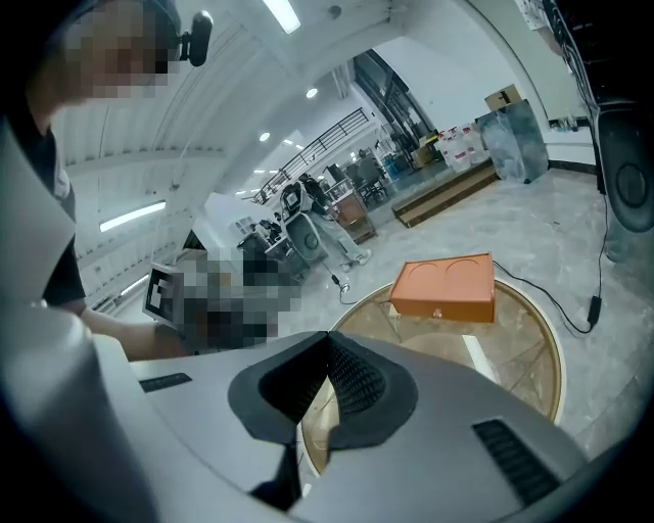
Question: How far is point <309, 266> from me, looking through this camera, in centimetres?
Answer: 312.4 cm

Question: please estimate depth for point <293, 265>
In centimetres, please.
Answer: 298.9 cm

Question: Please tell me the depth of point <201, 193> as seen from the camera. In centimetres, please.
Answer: 280.6 cm

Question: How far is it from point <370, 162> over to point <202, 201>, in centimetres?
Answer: 387.9 cm

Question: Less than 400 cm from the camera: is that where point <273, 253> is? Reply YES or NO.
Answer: YES

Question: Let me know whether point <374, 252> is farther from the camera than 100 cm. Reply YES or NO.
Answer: YES

